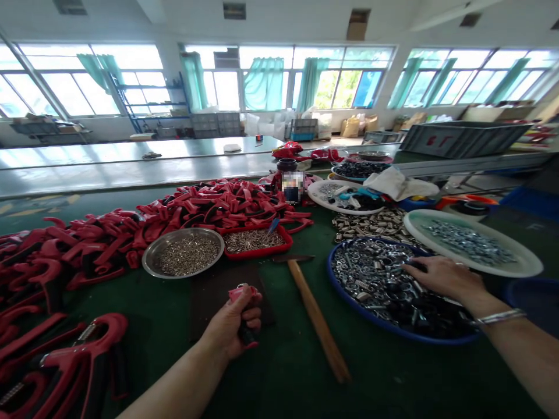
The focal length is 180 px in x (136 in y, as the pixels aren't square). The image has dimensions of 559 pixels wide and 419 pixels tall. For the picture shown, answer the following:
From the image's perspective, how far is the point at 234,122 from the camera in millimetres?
4845

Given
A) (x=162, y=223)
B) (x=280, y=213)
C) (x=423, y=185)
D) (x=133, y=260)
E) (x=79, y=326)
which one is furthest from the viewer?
(x=423, y=185)

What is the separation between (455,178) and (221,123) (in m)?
5.020

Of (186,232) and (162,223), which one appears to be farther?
(162,223)

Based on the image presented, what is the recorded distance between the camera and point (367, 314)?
1.156 ft

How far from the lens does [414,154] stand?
1656 millimetres

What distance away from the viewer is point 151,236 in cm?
43.3

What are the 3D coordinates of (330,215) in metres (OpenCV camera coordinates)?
(0.178, 0.027, 0.688)

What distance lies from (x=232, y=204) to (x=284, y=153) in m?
0.926

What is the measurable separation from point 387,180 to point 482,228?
31.6 centimetres

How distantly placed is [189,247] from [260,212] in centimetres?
25.2

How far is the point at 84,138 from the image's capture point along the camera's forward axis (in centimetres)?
397.1

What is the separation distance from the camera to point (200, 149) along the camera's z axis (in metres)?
5.448

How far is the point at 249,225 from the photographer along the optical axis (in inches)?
20.53

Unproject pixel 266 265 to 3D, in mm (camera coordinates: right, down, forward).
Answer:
(-35, 183, 441)

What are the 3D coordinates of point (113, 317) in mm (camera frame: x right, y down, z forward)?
(-288, 251, 269)

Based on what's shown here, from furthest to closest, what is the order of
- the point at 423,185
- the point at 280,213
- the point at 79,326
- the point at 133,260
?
the point at 423,185
the point at 280,213
the point at 133,260
the point at 79,326

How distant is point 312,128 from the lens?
210.46 inches

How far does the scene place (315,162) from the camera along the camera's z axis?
120.5cm

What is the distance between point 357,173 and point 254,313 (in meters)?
0.788

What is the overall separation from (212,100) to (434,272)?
230.10 inches

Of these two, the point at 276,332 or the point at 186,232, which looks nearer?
the point at 276,332
